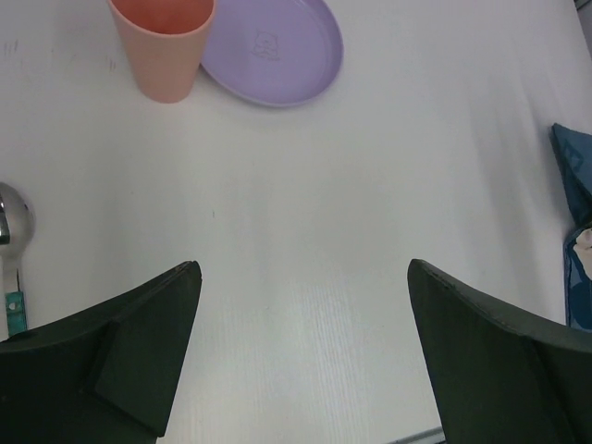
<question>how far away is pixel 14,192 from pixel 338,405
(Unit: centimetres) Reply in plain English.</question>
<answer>The direct distance between pixel 338,405 and pixel 14,192 works out to 38.4 centimetres.</answer>
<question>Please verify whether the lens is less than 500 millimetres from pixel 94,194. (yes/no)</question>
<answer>yes</answer>
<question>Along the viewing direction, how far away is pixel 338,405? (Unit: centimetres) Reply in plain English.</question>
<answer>The z-distance from the camera to pixel 338,405 is 39.2 centimetres.</answer>
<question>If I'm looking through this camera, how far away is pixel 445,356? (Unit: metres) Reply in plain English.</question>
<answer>Relative to the camera, pixel 445,356 sits at a depth of 0.109 metres.</answer>
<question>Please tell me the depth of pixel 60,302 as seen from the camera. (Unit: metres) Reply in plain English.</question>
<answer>Along the camera's viewing axis, pixel 60,302 is 0.329 metres out.</answer>
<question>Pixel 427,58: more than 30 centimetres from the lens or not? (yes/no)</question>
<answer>yes</answer>
